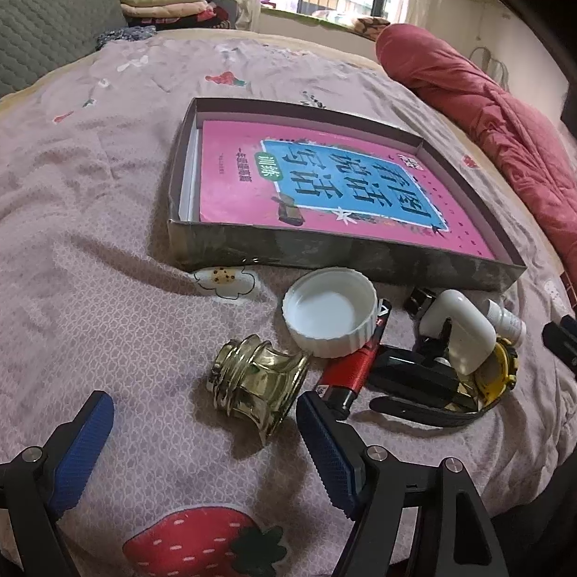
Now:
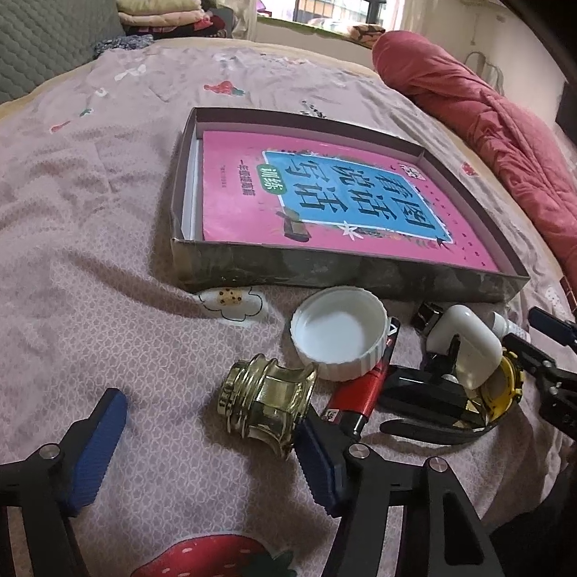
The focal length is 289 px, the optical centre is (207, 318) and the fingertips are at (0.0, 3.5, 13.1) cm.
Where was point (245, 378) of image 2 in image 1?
[235, 356]
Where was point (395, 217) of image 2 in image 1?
[390, 205]
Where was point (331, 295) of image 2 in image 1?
[323, 276]
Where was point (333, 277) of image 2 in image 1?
[324, 259]
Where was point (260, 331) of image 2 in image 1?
[253, 308]
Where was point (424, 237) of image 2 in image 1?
[419, 224]
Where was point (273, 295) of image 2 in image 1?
[265, 274]
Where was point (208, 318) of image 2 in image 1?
[203, 296]
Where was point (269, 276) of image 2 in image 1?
[262, 257]
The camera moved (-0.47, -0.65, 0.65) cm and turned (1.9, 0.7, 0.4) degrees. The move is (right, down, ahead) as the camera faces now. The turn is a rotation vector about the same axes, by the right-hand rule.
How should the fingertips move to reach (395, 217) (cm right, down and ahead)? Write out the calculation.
In image 1: (390, 205)
Lens distortion: large, but it has little effect on this depth
Corrected for the turn = (390, 205) rotated by (-1.9, -0.7, -0.4) degrees = (382, 215)
Disparity in x = 382 − 395 = -13 px
Pixels from centre = 382 − 207 = 175 px
Depth = (focal length × move right − pixels from centre × move ahead) ÷ disparity = (289 × (-0.47) − 175 × 0.65) ÷ (-13) = (-135.83 − 113.75) ÷ (-13) = -249.58 ÷ (-13) = 19.2 cm
Right of the camera ≈ 15.6 cm
Down from the camera ≈ -8.3 cm
From the fingertips = (right, down, depth) − fingertips = (15.6, -8.3, 19.2) − (0.0, 3.5, 13.1) = (15.6, -11.8, 6.1) cm
Would the fingertips close on that exact spot? no
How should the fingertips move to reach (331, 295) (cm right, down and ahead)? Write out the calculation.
In image 1: (323, 276)
Lens distortion: too large to triangulate
Depth ≈ 14.7 cm
Right of the camera ≈ 6.8 cm
Down from the camera ≈ -1.2 cm
From the fingertips = (right, down, depth) − fingertips = (6.8, -1.2, 14.7) − (0.0, 3.5, 13.1) = (6.8, -4.7, 1.6) cm
Would the fingertips close on that exact spot? no
